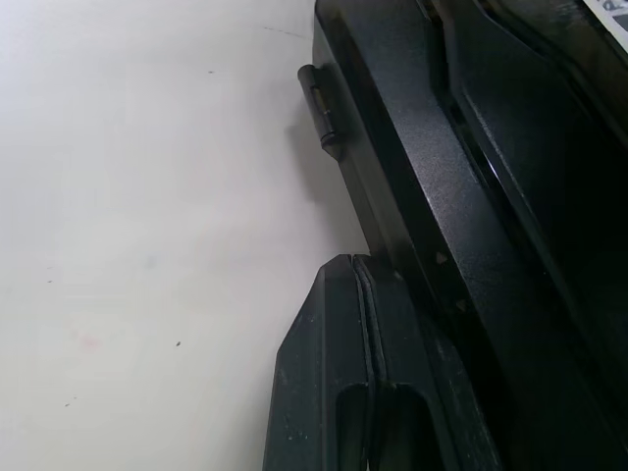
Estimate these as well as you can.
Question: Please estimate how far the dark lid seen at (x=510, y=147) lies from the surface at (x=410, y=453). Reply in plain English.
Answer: 6.1 cm or so.

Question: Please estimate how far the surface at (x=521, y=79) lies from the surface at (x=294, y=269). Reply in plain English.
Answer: 6.9 cm or so.

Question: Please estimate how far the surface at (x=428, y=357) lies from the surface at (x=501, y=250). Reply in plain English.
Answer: 2.5 cm or so.

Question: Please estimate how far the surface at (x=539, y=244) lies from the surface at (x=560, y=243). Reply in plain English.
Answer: 0.4 cm or so.

